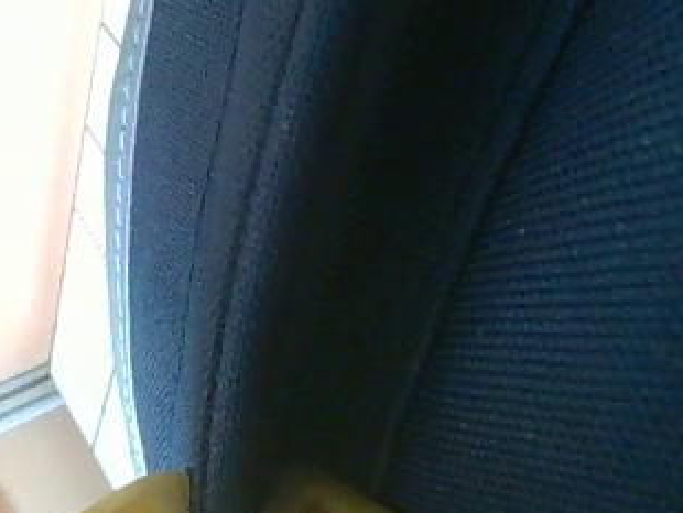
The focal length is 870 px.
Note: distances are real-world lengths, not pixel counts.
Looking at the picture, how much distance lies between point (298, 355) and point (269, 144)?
19 mm

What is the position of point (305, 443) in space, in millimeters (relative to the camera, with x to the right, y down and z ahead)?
(-4, 18, 87)

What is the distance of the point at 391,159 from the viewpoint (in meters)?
0.076

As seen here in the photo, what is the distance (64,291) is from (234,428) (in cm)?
74.4

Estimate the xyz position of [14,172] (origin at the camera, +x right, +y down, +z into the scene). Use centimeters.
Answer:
(-25.3, -6.4, 64.4)

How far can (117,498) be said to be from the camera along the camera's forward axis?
8.3 cm

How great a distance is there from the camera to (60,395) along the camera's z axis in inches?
37.86

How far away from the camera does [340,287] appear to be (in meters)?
0.080

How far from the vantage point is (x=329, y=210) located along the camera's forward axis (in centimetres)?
7.5

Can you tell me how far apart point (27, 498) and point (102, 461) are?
10.5 centimetres

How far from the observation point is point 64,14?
1.779ft

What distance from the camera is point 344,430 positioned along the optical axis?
0.281 feet

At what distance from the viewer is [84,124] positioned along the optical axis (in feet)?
2.095

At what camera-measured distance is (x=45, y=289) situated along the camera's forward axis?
2.660ft

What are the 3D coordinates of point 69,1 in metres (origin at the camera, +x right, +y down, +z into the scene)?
(-0.175, -0.165, 0.536)
